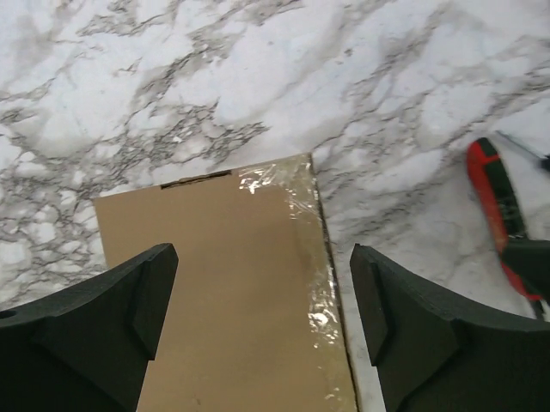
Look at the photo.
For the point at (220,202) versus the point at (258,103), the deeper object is the point at (258,103).
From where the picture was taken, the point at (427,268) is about 31.5 cm away.
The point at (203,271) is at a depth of 27.1 cm.
